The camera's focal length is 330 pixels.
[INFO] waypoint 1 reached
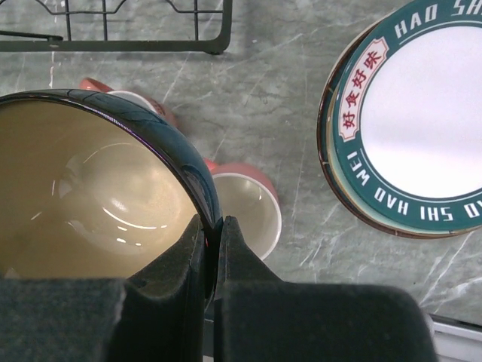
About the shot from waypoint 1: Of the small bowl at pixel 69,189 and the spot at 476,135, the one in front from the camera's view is the small bowl at pixel 69,189.
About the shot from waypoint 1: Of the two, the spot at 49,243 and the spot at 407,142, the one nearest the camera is the spot at 49,243.
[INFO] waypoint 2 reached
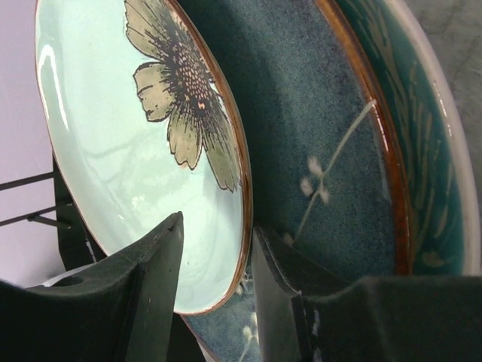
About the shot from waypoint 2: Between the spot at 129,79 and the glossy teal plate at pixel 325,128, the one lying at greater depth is the spot at 129,79.
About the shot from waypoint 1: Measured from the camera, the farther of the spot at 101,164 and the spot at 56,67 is the spot at 56,67.
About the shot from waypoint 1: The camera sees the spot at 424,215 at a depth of 30.3 cm.
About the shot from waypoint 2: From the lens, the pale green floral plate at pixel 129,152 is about 19.2 cm away.
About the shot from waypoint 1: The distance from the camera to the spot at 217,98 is 34.0 cm.
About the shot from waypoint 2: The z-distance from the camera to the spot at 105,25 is 15.9 cm.
